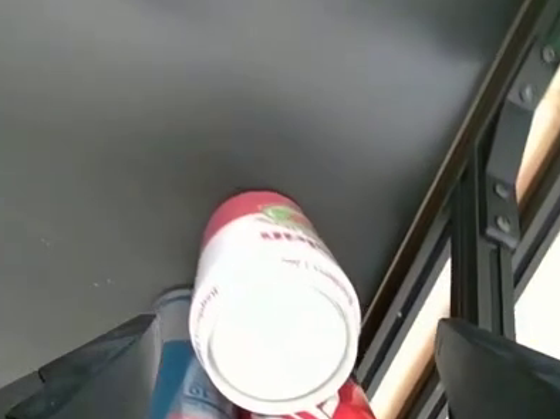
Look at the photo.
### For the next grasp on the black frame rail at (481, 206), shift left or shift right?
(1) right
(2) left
(1) right

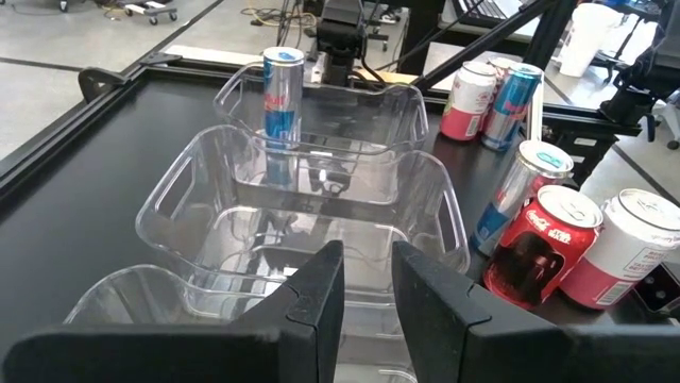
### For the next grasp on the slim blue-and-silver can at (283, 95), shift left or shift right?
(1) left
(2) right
(1) left

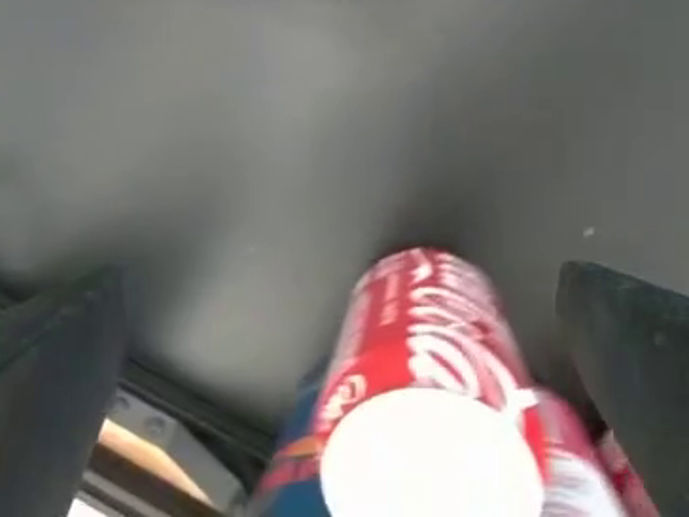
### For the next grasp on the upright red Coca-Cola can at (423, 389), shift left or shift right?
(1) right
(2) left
(1) right

